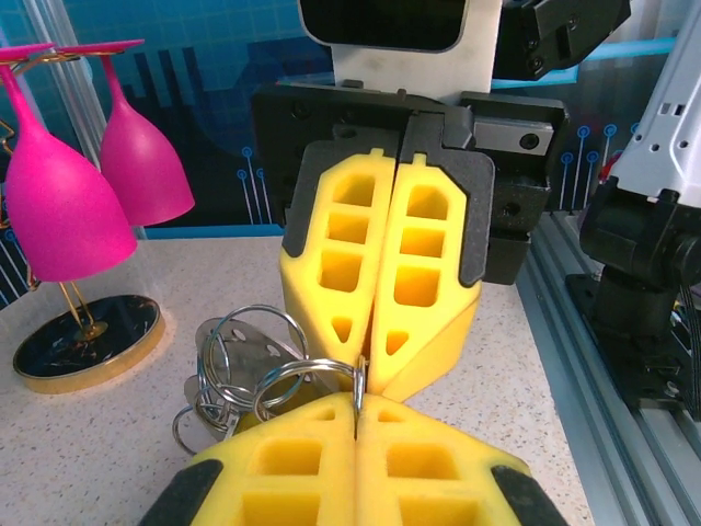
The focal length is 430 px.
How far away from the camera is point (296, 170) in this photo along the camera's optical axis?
14.9 cm

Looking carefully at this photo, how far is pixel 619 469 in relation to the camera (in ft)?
0.996

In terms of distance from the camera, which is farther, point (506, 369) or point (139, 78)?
point (139, 78)

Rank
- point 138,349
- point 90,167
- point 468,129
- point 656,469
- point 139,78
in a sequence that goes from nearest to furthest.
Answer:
point 468,129, point 656,469, point 90,167, point 138,349, point 139,78

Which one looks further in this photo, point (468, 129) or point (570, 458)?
point (570, 458)

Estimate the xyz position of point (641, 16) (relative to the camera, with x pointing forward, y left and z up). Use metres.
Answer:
(0.574, -0.395, 0.333)

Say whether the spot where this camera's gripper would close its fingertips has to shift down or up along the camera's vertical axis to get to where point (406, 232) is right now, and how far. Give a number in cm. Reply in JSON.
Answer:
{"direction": "up", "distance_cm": 4.2}

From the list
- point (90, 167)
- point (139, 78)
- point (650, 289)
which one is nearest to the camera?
point (90, 167)

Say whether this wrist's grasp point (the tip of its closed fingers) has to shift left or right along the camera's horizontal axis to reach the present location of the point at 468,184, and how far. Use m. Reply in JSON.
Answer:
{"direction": "right", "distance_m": 0.030}

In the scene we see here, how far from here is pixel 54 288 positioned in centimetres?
63.5

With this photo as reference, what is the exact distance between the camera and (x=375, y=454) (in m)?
0.066

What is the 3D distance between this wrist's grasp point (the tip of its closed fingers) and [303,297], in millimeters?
30

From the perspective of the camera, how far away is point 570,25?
0.619 ft

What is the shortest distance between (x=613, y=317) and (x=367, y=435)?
1.359 feet

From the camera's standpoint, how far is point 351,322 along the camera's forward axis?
0.326 ft

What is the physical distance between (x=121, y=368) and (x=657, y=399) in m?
0.504

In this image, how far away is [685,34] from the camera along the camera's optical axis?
313mm

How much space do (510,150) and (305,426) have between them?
11.1cm

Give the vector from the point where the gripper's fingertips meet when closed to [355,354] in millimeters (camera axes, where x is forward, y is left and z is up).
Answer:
(3, 0, 13)

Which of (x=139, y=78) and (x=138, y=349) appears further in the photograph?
(x=139, y=78)

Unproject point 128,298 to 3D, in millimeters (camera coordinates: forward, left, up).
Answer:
(547, 286, -47)

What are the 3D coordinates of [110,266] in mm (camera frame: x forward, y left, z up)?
(354, 201, -4)

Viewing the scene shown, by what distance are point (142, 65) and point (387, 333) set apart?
761mm

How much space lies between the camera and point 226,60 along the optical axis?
0.663 metres

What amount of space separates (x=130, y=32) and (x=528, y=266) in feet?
2.276

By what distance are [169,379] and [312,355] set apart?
1.268 ft

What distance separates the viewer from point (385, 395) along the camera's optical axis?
0.096 meters
